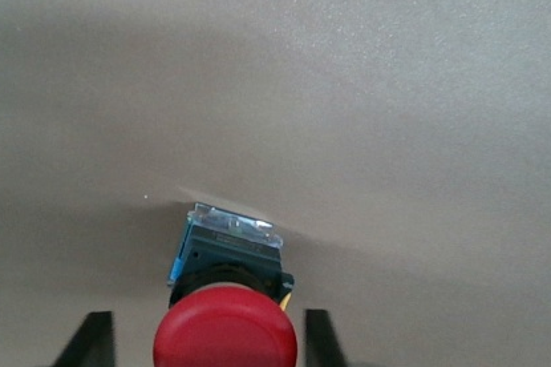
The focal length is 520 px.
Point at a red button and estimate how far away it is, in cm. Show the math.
Pixel: (225, 354)
Endpoints: (153, 352), (296, 352)
Apparent span = 296 - 153 = 143 px
Real span ≈ 3.8 cm
Distance = focal length * real span / apparent span = 520 * 3.8 / 143 = 13.8 cm
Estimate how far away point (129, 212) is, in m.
0.203
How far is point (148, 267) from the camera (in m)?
0.208
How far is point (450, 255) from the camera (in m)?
0.212
